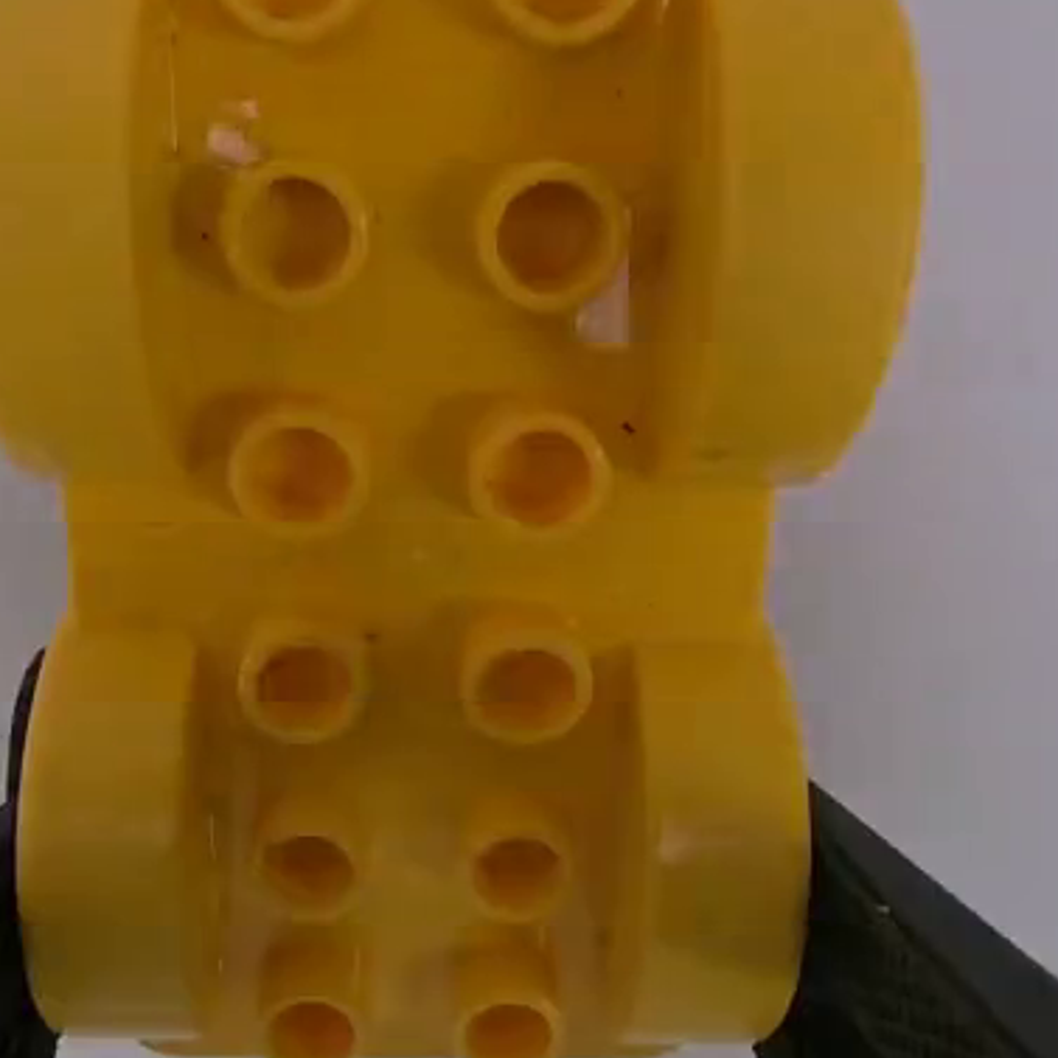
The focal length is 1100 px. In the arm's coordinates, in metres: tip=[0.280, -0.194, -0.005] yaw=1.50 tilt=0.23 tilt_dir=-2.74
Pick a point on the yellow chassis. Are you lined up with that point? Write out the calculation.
Yellow chassis: pixel (416, 559)
Going straight down, the gripper lands at: (411, 840)
Error right in the image ≈ 0.002 m
Error up in the image ≈ 0.028 m
Image right, in the arm's axes = (cos(yaw), sin(yaw)) = (cos(1.50), sin(1.50)) = (0.071, 0.997)
Image up, in the arm's axes = (-sin(yaw), cos(yaw)) = (-0.997, 0.071)
Move = error right × image right + error up × image up = 0.002 × (0.071, 0.997) + 0.028 × (-0.997, 0.071) = (-0.028, 0.004) m
New position = tip + move = (0.280, -0.194) + (-0.028, 0.004) = (0.252, -0.190) m
Distance to move = √((-0.028)² + 0.004²) = 0.028 m
Lined up (within 0.02 m)? 0.028 ≥ 0.02, so no
